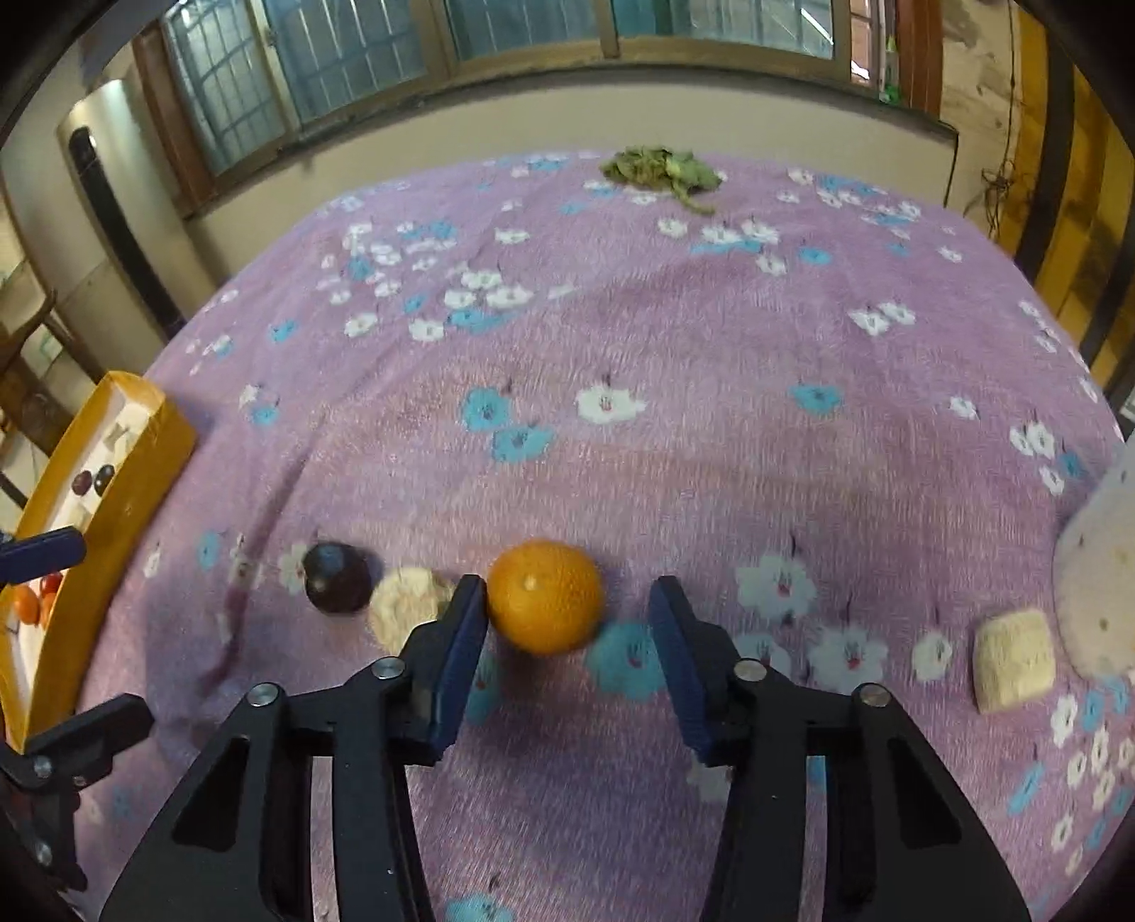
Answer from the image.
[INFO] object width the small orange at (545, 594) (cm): 3.1
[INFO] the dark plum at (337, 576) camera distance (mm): 125
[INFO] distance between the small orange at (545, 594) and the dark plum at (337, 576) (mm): 72
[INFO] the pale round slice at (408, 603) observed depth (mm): 119
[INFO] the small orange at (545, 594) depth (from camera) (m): 0.104
